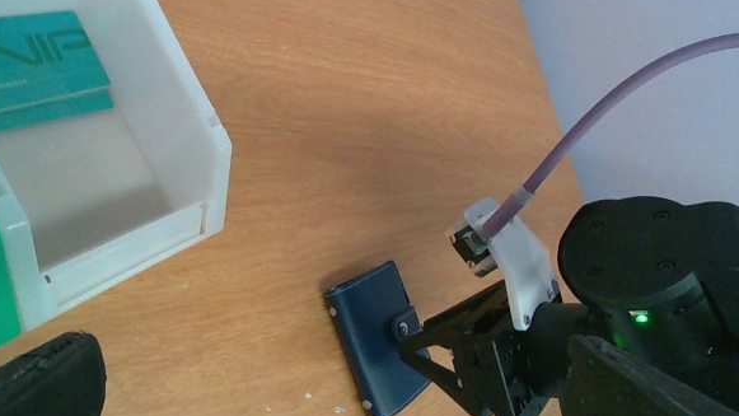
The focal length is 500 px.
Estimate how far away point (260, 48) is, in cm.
42.5
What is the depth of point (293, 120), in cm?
42.4
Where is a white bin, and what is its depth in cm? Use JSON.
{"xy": [98, 195], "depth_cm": 30.2}
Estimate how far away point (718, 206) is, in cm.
20.2
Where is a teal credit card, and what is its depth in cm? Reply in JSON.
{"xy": [22, 69], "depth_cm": 28.9}
